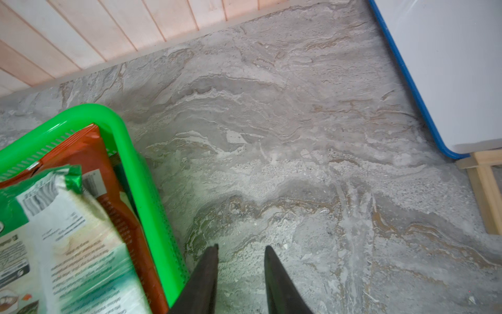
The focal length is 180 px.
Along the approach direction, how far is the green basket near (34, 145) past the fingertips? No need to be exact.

I'd say 6 in.

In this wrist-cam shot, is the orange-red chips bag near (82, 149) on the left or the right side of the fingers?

left

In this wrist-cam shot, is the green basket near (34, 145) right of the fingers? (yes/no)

No

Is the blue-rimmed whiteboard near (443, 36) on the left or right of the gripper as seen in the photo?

Should be right.

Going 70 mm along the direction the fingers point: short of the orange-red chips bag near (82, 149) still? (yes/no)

Yes

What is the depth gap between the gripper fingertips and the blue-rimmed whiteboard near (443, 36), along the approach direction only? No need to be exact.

9 in or so.

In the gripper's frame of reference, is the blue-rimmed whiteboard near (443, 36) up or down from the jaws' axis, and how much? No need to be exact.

It's 5 in up.

